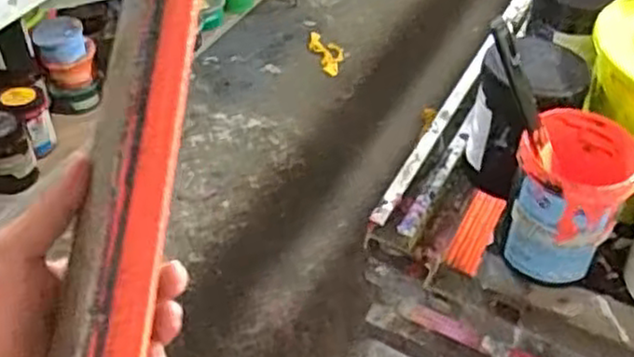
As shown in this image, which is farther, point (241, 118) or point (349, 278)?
point (241, 118)

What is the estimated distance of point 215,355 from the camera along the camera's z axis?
1.52 m

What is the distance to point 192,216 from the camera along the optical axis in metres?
1.77

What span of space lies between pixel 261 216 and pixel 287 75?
487mm

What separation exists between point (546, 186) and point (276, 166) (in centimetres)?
125.8

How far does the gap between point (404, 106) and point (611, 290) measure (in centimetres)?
126.0

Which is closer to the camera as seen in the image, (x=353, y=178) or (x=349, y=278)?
(x=349, y=278)

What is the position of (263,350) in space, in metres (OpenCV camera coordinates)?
(-0.111, 0.355, 1.544)

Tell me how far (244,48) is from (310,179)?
0.49 m

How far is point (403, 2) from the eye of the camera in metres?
2.24

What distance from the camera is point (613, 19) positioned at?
0.76 metres

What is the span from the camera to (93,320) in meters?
0.33

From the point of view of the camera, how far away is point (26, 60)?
1.69 m

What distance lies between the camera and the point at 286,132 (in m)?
1.94

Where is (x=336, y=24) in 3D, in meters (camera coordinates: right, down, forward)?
(0.058, -0.466, 2.184)

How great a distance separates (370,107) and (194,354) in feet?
2.66

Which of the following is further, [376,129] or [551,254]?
[376,129]

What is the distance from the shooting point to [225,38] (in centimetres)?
207.2

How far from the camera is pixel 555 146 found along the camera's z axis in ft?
2.40

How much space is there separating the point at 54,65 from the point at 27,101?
0.13m

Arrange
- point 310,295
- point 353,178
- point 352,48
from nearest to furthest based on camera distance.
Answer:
point 310,295, point 353,178, point 352,48

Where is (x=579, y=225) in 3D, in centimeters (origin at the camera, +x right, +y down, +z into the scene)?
(24.3, 4.3, 67.3)

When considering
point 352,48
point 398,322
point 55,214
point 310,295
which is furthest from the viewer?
point 352,48
